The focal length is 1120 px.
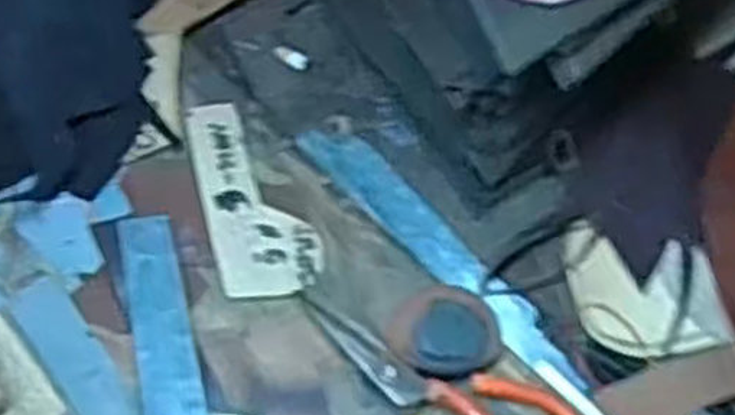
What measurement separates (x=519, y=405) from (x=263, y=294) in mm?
141

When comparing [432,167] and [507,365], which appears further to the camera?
[432,167]

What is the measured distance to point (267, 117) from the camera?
25.66 inches

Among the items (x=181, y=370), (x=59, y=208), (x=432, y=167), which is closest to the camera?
(x=181, y=370)

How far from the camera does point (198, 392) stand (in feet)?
1.760

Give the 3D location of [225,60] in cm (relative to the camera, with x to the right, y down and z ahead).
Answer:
(-8.6, -9.0, 68.1)

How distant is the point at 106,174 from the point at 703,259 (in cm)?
33.0

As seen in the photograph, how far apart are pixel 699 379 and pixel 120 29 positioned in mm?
370

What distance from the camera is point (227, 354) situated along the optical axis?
57.0 cm

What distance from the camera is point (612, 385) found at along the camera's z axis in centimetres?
60.0

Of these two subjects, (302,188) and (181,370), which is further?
(302,188)

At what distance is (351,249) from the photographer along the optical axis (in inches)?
23.73

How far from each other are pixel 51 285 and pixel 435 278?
0.673ft

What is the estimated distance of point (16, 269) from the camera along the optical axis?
1.920ft

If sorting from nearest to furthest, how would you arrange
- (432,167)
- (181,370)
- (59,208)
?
(181,370) < (59,208) < (432,167)

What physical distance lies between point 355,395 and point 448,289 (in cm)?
7.5

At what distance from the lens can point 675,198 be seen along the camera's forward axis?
650mm

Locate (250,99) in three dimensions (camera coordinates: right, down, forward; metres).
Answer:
(-0.069, -0.064, 0.657)

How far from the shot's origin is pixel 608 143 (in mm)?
656

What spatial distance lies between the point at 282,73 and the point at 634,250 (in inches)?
9.00

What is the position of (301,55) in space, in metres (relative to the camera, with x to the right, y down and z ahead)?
(-0.041, -0.093, 0.689)

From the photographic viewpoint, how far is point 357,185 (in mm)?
643
